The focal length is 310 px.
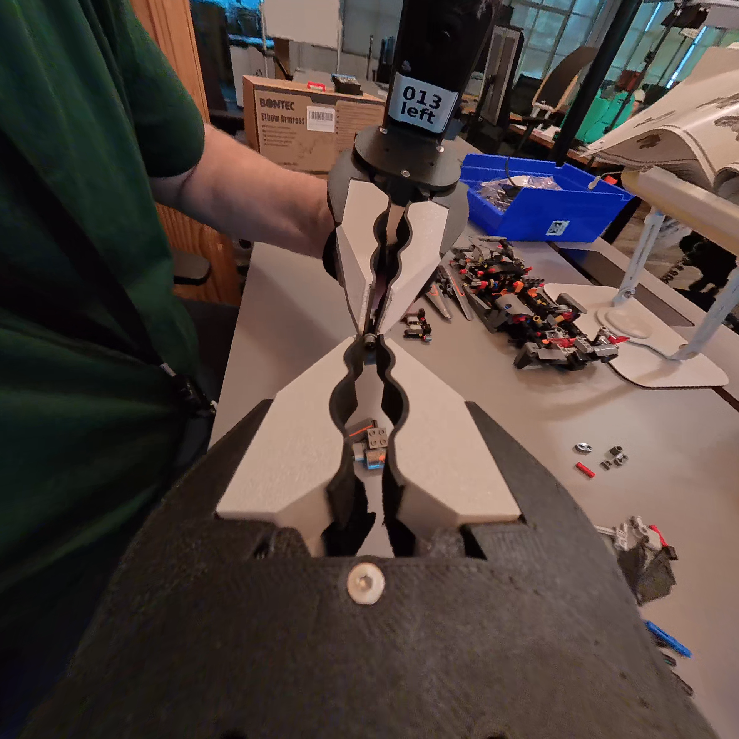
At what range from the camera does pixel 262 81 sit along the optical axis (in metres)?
0.621

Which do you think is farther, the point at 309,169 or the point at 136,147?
the point at 309,169

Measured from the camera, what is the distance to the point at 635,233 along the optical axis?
3043 millimetres

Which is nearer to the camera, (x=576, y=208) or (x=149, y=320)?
(x=149, y=320)

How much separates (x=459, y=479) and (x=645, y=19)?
8.602 metres

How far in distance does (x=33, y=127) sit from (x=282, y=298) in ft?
0.832

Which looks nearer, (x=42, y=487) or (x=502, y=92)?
(x=42, y=487)

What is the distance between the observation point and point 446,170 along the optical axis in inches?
8.04

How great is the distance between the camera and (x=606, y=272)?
23.43 inches

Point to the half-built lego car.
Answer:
(532,304)

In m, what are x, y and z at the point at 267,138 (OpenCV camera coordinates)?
(-0.213, -0.483, 0.649)

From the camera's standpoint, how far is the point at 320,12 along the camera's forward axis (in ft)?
10.647

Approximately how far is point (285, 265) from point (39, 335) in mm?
322

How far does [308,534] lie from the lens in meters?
0.072

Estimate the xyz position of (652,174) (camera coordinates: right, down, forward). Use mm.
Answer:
(348, -240, 381)

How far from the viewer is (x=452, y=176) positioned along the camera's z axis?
203mm

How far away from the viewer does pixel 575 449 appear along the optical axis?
298 mm

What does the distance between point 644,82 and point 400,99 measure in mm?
6927
